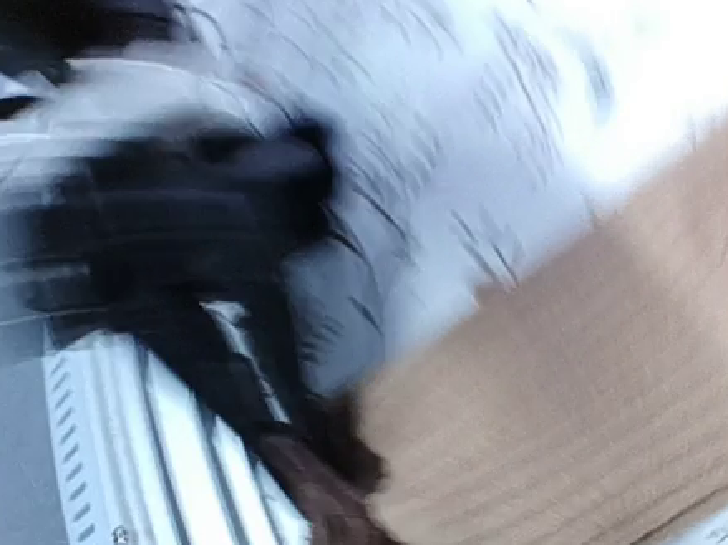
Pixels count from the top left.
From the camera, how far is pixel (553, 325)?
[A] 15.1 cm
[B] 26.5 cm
A
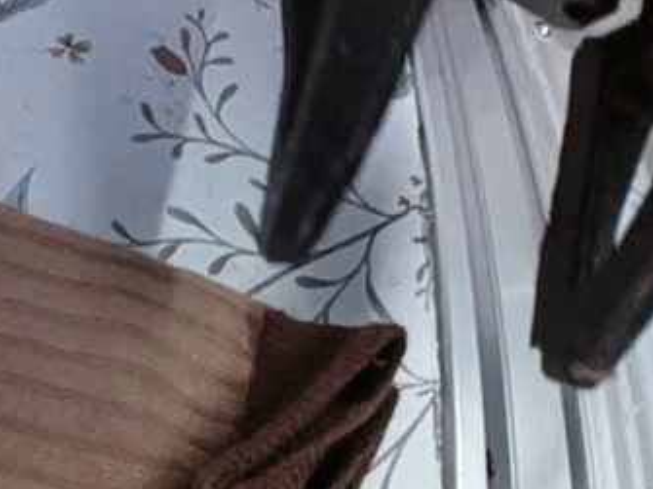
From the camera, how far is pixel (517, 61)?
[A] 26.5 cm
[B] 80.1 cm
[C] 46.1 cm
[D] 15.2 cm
A
